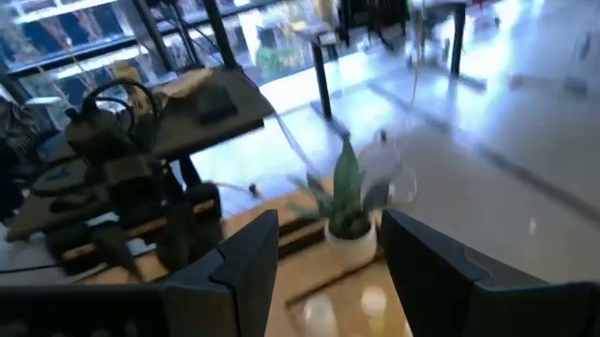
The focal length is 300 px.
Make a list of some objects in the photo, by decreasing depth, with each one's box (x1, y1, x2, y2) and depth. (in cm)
1. black desk: [294, 21, 349, 137]; 229.1 cm
2. black desk: [6, 69, 275, 242]; 87.6 cm
3. white bottle: [361, 286, 387, 337]; 54.5 cm
4. white bottle: [304, 295, 338, 337]; 53.7 cm
5. potted green plant: [288, 138, 390, 268]; 50.8 cm
6. black robotic equipment: [32, 79, 221, 273]; 35.7 cm

